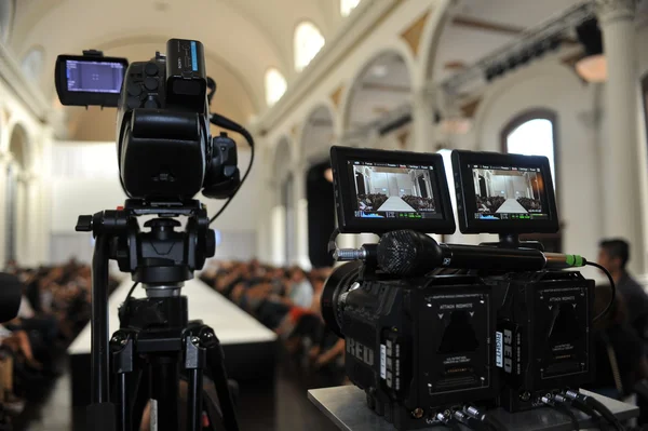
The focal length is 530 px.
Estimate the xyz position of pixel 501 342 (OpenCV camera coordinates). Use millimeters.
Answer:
(403, 289, 1213)

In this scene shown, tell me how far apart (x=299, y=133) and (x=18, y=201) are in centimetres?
719

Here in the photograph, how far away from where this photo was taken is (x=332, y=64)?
11.4 metres

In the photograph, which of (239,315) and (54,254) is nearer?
(239,315)

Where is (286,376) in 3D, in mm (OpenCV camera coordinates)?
(-351, 1515, 5031)

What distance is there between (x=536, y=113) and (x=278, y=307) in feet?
22.2

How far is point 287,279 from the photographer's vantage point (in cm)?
911

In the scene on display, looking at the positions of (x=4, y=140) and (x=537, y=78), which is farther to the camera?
(x=537, y=78)

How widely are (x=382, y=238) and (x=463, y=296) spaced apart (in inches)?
8.1

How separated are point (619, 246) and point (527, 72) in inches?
313

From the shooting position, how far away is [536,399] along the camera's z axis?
4.10 ft

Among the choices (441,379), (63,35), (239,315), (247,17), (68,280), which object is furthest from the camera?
(68,280)

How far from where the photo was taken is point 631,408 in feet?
4.21

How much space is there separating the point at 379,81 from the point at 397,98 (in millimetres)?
1104

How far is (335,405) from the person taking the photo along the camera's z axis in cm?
131

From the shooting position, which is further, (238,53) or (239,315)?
(238,53)

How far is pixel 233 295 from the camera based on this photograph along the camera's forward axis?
905cm

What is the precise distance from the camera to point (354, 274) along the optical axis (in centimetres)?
137

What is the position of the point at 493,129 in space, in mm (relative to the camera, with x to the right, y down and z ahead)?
(3689, -1886, 11664)

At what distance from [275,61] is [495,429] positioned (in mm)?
12311

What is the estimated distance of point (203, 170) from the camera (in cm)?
127

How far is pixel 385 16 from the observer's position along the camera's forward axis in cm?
895

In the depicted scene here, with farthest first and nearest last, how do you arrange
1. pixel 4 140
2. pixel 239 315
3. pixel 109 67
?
pixel 239 315, pixel 4 140, pixel 109 67
